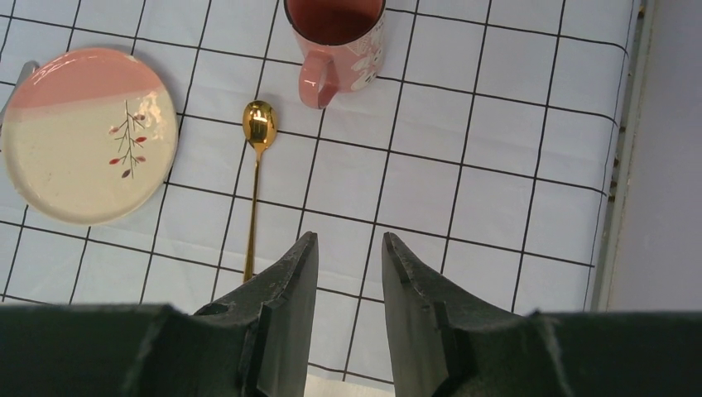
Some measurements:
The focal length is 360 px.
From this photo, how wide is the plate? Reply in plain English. Width-wise, the plate comes in at 20.9 cm.
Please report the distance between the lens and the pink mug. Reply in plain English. The distance from the camera to the pink mug is 37.7 cm.
